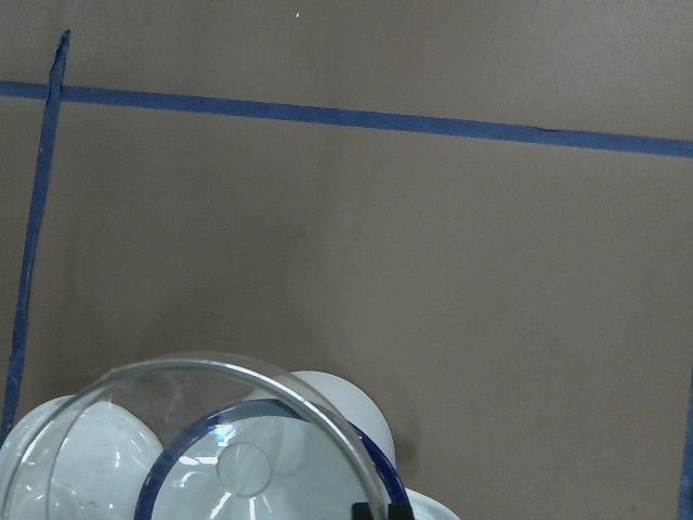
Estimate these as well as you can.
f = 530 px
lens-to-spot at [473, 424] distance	30.2cm.
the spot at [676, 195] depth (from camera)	30.2cm.
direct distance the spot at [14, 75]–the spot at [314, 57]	18.8cm.
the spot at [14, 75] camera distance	32.5cm.
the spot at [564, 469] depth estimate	29.8cm.
